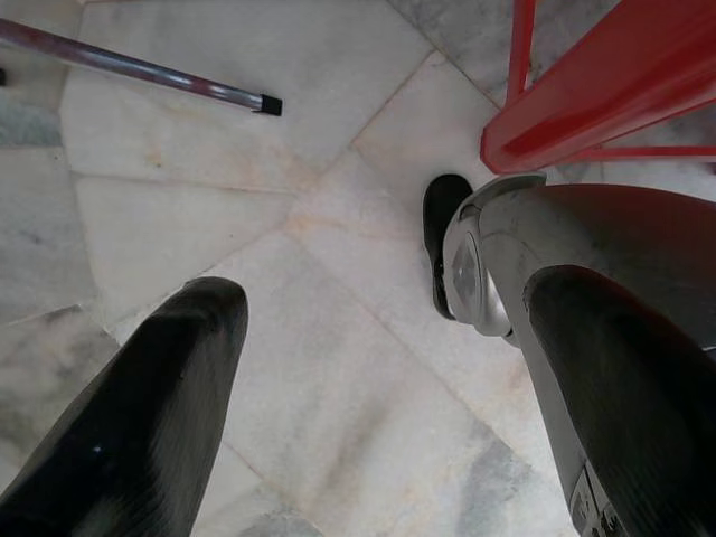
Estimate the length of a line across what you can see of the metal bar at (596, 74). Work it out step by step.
Real span ~ 7.1 cm
Edges: (583, 39), (619, 134)
Span in pixels = sqrt((619 - 583)**2 + (134 - 39)**2) = 102 px
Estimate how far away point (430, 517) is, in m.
0.676
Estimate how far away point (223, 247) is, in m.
0.636
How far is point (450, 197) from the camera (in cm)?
58.5
